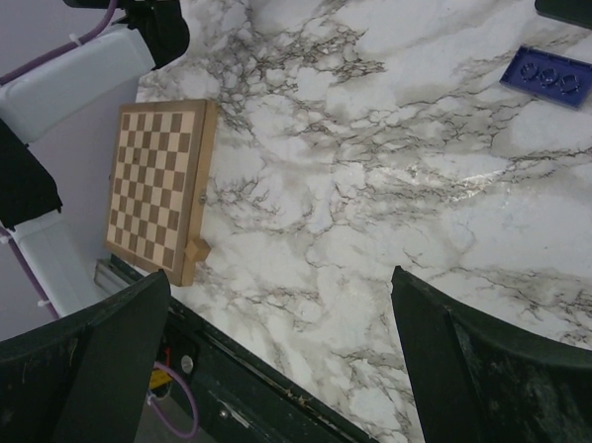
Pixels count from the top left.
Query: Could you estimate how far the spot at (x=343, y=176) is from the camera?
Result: 0.444m
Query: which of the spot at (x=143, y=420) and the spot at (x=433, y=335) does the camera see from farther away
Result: the spot at (x=143, y=420)
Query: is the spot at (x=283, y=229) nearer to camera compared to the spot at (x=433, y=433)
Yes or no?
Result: no
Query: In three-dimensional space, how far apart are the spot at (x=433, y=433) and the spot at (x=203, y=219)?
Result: 0.540m
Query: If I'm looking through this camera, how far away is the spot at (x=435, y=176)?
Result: 0.374m
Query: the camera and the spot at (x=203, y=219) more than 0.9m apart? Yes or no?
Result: no
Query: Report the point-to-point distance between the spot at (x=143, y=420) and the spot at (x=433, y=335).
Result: 0.742m
